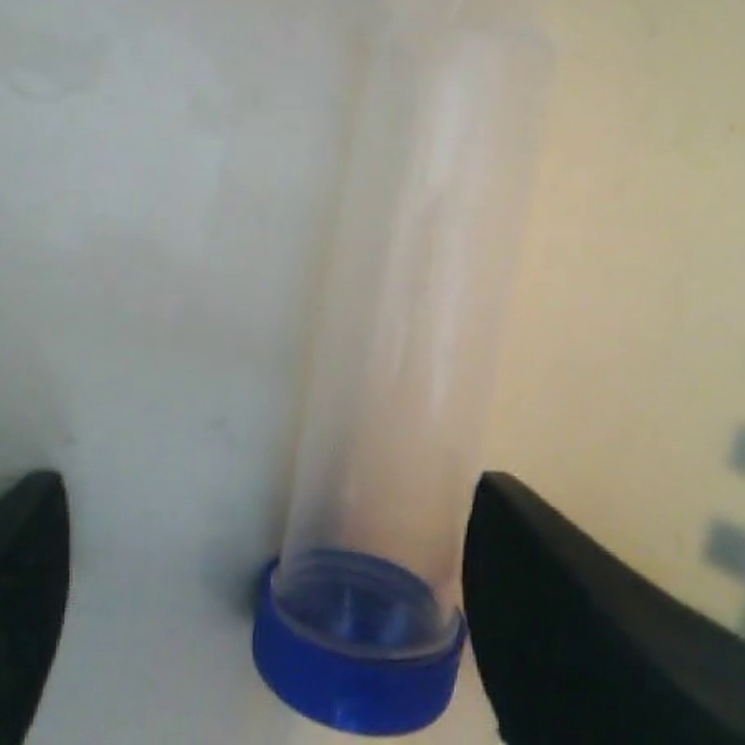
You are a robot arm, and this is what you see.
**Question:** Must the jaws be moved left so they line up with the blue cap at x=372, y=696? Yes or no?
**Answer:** no

